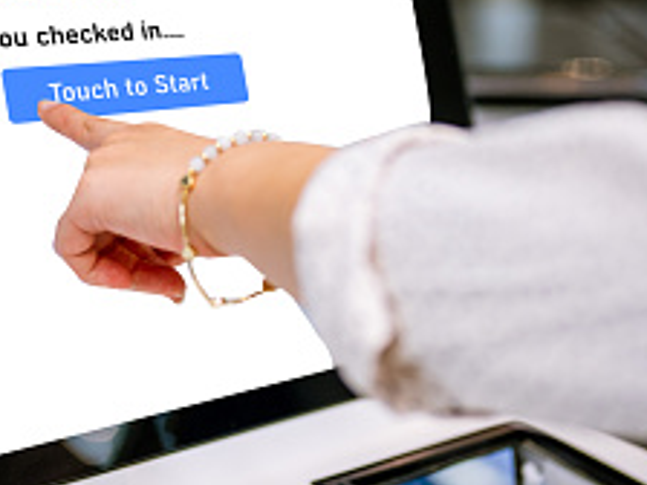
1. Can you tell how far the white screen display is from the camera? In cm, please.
111.6
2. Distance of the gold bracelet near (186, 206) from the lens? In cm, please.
100.0
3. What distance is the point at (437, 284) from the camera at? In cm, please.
86.6
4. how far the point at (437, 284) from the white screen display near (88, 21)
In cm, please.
31.9
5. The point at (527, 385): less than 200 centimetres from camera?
yep
